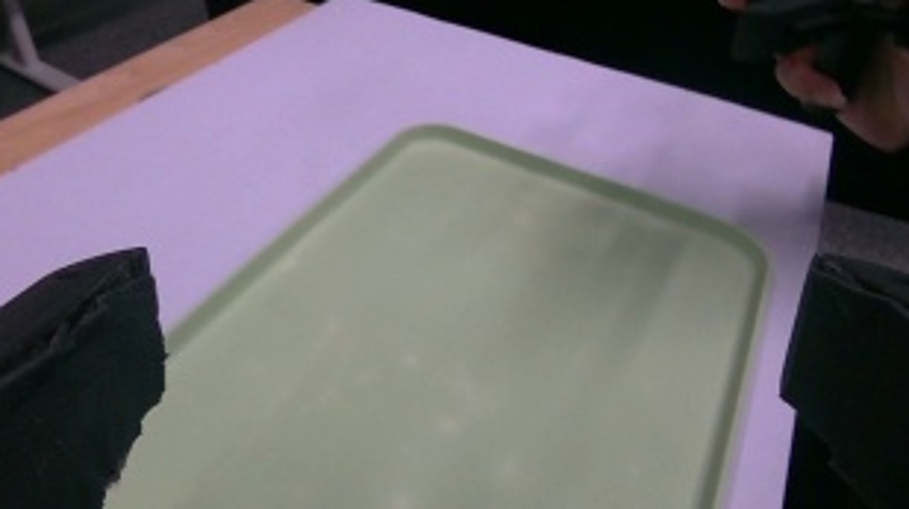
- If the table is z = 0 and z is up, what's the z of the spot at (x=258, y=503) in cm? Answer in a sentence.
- Its height is 0 centimeters.
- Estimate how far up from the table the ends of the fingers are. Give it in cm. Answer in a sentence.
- The drop is 19 centimeters.
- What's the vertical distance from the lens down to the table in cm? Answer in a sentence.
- The camera is at 27 centimeters.
